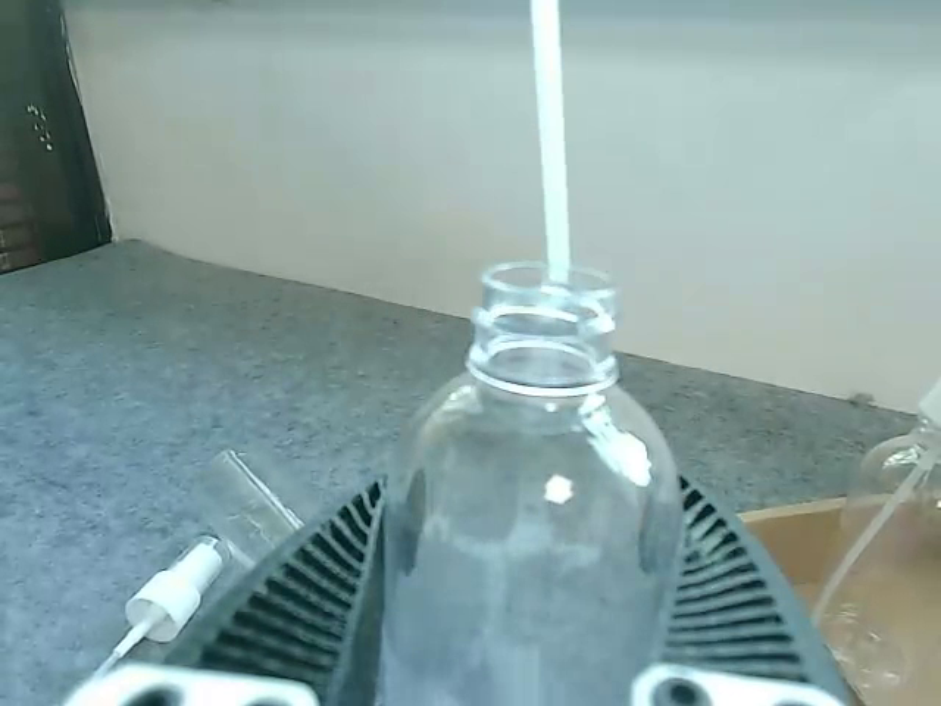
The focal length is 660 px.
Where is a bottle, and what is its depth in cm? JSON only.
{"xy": [534, 525], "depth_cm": 9.3}
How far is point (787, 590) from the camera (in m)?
0.090
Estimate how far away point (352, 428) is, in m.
0.403
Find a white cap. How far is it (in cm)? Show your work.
Pixel: (168, 599)
Opposite edges: (164, 571), (198, 605)
Apparent size = sqrt((198 - 164)^2 + (605 - 571)^2) = 48 px
Actual size ≈ 2.0 cm
Distance = focal length * actual size / apparent size = 660 * 2.0 / 48 = 27.5 cm
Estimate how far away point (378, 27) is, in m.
0.488
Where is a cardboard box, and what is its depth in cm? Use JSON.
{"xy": [799, 536], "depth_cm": 27.7}
